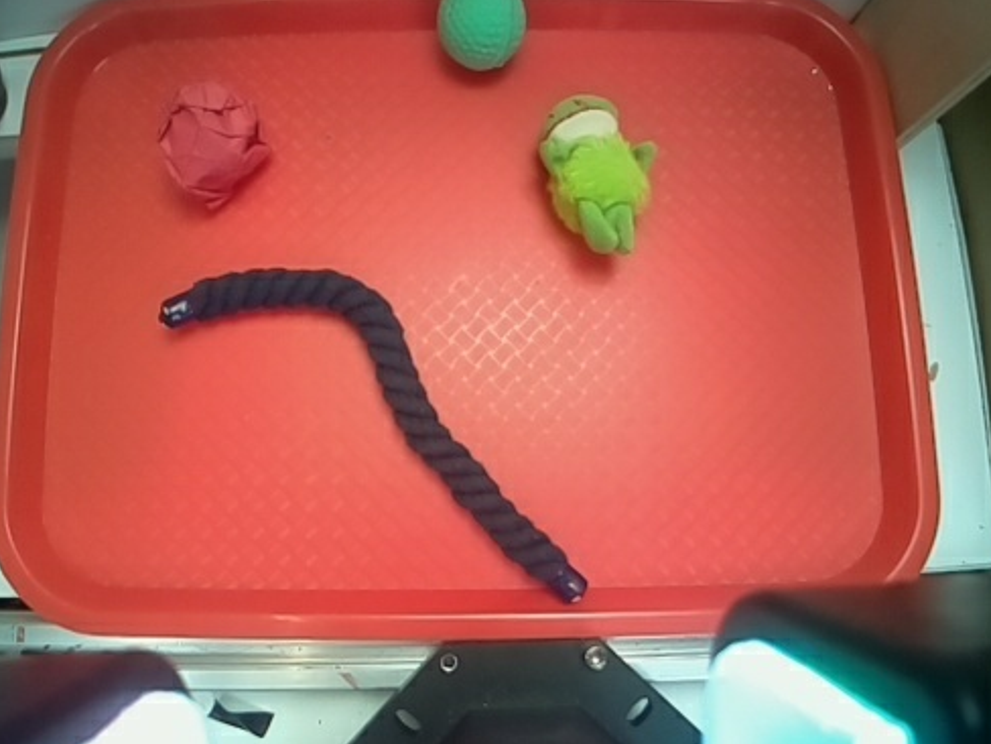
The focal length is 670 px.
Input: Which is smaller in real life, the red tray at column 762, row 431 or the red crumpled toy?
Output: The red crumpled toy
Input: To end up at the red tray at column 762, row 431, should the red crumpled toy be nudged left or right?
Output: Right
Input: To bring the red tray at column 762, row 431 over to the red crumpled toy, does the robot need to move it down or up in the image?
Output: Up
